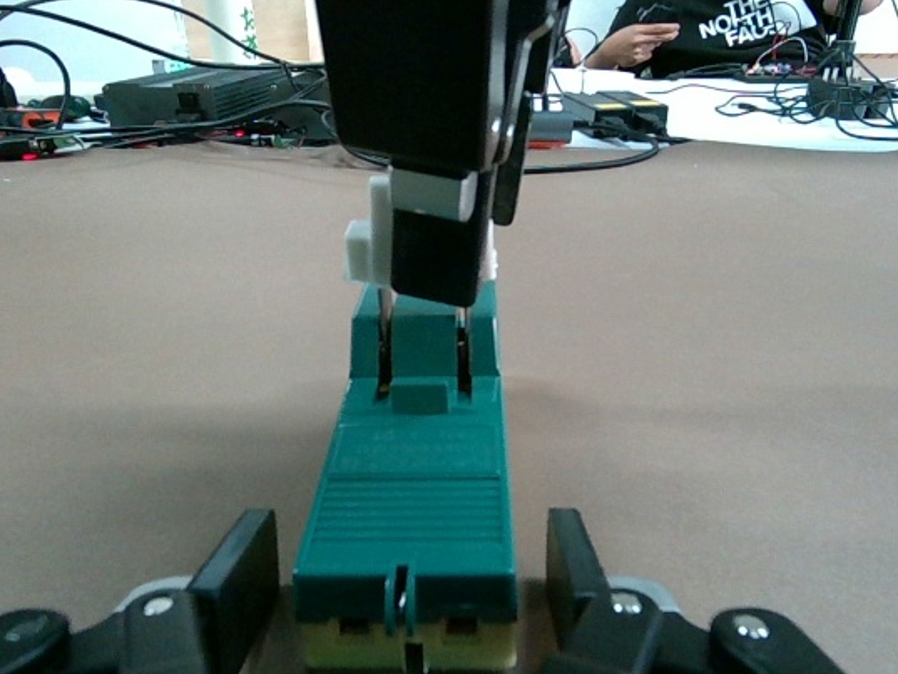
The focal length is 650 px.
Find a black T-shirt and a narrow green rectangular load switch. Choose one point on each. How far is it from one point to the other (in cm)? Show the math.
Black T-shirt: pixel (731, 25), depth ≈ 136.7 cm
Narrow green rectangular load switch: pixel (403, 566), depth ≈ 12.5 cm
Gap in the image plane ≈ 89.2 cm
Depth gap = 136.7 - 12.5 = 124.2 cm
Total distance = √(gap in the image plane² + depth gap²) = √(89.2² + 124.2²) = 152.9 cm
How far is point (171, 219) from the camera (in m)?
0.426
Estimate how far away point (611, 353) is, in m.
0.258
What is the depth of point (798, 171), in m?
0.525
